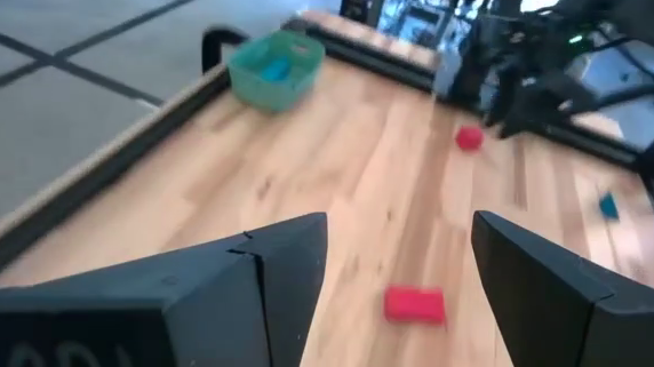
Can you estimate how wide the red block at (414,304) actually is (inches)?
1.2 in

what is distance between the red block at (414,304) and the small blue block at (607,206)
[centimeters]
40.6 cm

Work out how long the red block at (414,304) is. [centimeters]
6.4 cm

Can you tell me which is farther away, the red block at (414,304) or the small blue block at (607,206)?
the small blue block

